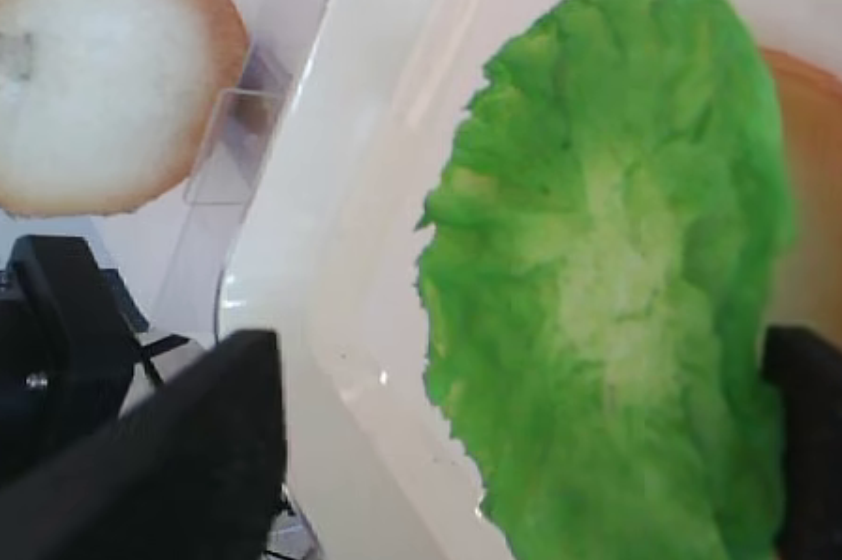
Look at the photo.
- sensor-to-lettuce distance: 13.3 cm
- the lettuce horizontal side vs hand: right
